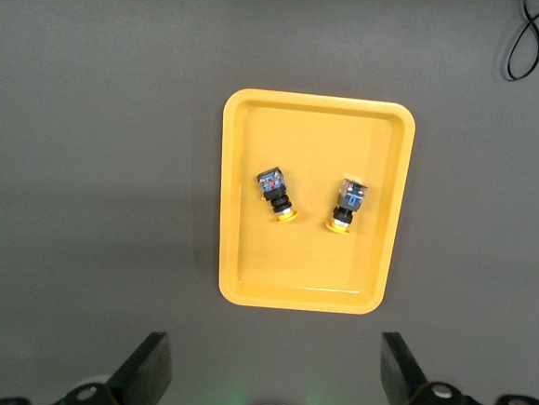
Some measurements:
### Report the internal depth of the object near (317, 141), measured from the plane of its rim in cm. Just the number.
2.6

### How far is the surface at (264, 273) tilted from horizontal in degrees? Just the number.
1

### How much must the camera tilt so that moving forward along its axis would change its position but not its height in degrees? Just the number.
74

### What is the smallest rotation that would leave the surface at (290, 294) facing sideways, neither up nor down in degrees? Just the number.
29

